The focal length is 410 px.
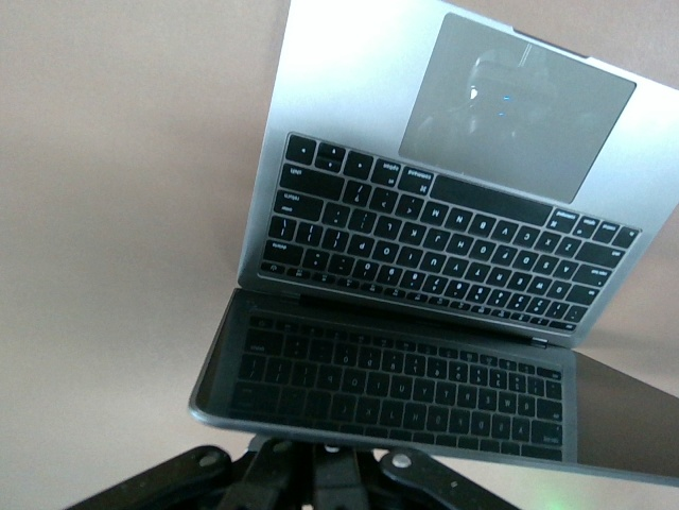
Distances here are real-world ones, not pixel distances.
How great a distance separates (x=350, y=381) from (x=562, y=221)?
192 mm

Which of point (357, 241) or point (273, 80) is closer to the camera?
point (273, 80)

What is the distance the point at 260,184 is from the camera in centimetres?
26.6

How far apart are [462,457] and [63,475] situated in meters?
0.374

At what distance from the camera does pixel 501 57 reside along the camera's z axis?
9.56 inches

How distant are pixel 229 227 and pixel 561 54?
0.236 meters

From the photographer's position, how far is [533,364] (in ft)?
1.087

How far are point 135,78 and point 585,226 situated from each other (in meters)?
0.317

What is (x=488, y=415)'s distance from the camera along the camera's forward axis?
0.271 meters

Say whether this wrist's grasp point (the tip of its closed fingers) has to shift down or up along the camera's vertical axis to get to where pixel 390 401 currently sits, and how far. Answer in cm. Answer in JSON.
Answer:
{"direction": "down", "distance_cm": 2.6}

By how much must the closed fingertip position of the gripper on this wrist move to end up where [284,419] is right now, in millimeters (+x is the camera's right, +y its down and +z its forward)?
(-21, 24, 57)

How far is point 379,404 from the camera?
0.827 feet

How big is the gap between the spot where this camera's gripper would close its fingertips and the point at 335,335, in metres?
0.127

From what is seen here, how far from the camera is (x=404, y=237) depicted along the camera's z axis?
293 millimetres

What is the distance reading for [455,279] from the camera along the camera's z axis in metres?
0.315

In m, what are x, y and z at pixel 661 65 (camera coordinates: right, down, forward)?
(0.200, -0.122, 0.256)

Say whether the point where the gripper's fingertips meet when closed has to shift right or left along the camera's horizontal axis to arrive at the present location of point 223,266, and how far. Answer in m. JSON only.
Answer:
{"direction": "left", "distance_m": 0.076}

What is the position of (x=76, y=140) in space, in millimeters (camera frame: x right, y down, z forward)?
(-161, -72, 247)

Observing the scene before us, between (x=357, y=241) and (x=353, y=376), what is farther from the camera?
(x=357, y=241)

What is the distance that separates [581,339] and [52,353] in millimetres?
439

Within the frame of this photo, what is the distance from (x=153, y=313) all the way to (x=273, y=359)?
4.64 inches

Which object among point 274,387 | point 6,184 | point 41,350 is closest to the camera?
point 274,387

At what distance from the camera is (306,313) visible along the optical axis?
30.2 cm

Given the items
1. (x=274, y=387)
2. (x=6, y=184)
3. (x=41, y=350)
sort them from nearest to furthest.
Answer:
1. (x=274, y=387)
2. (x=6, y=184)
3. (x=41, y=350)

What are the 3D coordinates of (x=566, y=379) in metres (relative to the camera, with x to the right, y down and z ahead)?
(0.179, 0.096, 0.327)

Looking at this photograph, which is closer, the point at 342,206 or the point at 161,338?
the point at 342,206

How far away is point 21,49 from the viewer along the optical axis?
222 millimetres
